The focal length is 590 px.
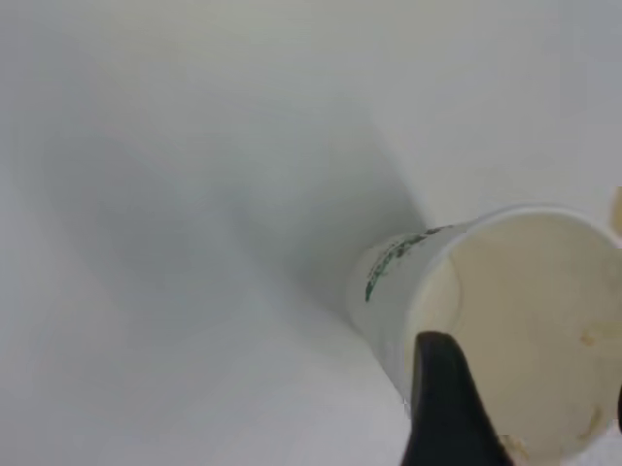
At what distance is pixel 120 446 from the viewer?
290 millimetres

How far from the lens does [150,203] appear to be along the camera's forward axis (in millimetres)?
285

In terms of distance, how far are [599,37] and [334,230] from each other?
0.18 m

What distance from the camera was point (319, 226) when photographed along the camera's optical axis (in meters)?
0.30

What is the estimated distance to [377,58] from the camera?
304mm

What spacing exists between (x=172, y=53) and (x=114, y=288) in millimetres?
115

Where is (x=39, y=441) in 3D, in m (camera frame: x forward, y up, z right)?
(0.282, -0.094, -0.130)

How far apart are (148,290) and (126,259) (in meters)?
0.02

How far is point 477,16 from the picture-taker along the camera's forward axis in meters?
0.31

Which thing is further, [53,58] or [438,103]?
[438,103]

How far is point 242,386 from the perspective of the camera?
0.988 ft

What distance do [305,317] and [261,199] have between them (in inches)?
2.56

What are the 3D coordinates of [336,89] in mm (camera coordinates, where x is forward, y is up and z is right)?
(300, 76, 10)

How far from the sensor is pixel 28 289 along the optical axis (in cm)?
27.6

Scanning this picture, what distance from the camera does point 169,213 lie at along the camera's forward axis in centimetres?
28.7

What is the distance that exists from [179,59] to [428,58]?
0.13 meters

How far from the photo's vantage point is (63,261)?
27.9 cm

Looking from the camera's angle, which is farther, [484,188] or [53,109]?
[484,188]

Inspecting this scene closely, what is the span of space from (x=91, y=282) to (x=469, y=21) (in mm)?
231

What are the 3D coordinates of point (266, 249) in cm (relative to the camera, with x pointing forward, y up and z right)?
(30.0, -0.5, -2.6)
